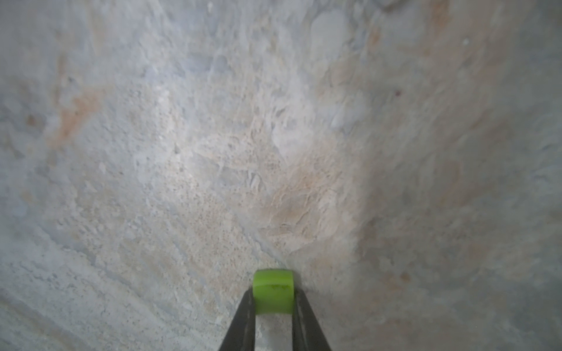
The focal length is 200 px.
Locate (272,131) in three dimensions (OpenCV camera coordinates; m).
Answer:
(0.000, -0.019, 0.074)

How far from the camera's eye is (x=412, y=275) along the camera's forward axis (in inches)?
3.64

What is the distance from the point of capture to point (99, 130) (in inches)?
2.98

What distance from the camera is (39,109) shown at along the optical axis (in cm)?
7.4

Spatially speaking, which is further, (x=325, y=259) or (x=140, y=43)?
(x=325, y=259)

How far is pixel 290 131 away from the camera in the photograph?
0.243ft

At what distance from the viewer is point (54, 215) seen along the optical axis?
88 mm

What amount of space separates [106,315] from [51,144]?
0.085 metres

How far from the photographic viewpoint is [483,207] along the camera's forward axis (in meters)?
0.081

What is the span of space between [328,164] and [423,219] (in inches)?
1.86

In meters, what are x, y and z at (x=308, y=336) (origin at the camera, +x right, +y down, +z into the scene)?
(0.012, 0.047, 0.065)

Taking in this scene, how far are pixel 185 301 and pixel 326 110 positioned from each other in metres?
0.107

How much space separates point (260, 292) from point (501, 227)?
0.350ft

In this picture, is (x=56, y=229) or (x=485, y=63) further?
(x=56, y=229)

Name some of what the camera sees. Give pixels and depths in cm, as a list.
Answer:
- green cap (274,284): 8.7 cm

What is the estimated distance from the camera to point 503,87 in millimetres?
68

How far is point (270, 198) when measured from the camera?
0.083 meters
